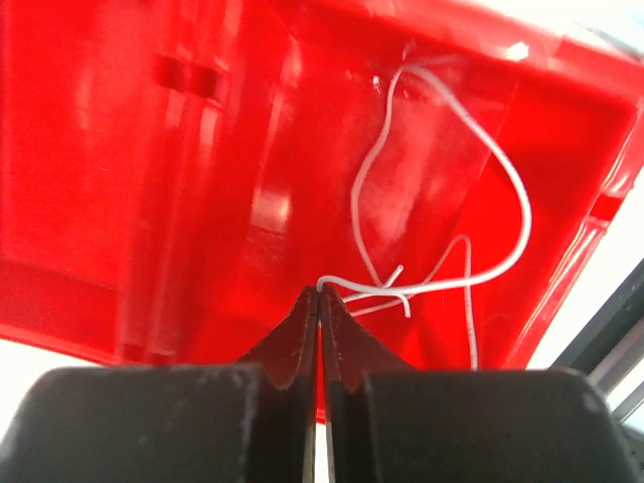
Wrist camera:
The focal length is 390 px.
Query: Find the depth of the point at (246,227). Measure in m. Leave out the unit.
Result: 0.189
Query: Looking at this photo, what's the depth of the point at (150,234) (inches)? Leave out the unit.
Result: 4.6
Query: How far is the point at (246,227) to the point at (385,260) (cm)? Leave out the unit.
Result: 7.0
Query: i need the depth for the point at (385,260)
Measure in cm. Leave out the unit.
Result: 19.3
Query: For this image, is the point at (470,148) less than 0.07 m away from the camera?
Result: No.
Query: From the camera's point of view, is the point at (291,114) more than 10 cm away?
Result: Yes.
